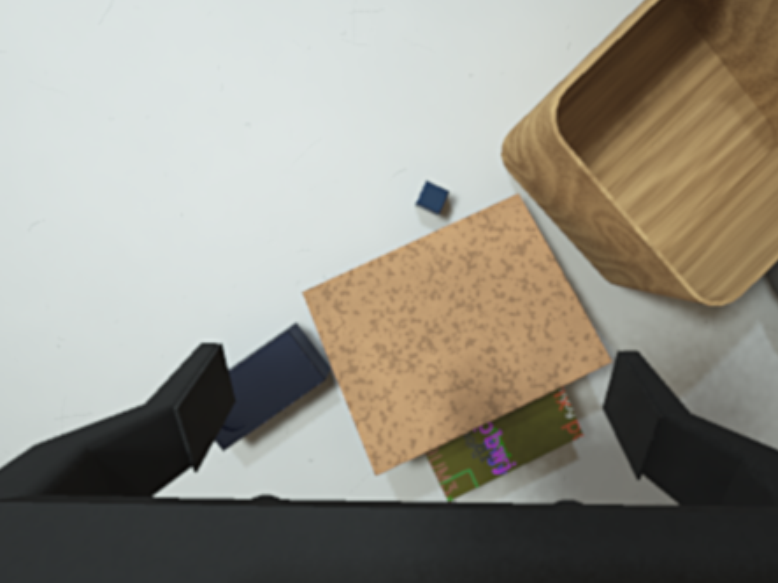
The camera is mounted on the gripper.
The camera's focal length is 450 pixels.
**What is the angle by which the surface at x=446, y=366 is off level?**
20 deg

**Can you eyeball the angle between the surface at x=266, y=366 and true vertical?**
90 deg

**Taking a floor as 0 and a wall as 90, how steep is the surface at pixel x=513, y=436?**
0 deg

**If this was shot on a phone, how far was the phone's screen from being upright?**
83 deg

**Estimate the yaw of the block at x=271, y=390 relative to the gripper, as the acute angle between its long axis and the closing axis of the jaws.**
36 deg

